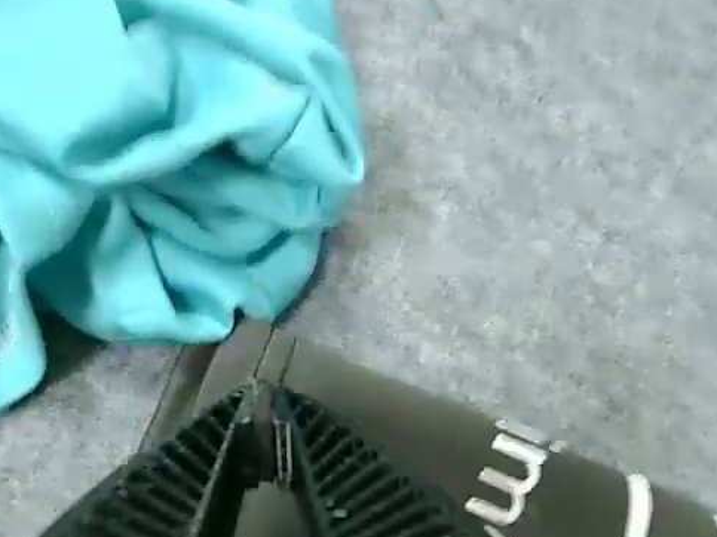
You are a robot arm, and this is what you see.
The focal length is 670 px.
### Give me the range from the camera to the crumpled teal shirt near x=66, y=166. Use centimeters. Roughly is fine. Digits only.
14

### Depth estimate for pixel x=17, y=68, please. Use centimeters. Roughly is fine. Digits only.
14

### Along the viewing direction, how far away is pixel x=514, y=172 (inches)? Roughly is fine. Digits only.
8

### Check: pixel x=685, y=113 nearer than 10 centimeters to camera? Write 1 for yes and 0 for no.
0

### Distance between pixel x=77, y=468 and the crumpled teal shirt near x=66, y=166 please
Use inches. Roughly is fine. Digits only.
3

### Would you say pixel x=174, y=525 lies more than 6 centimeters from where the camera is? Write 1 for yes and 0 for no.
1

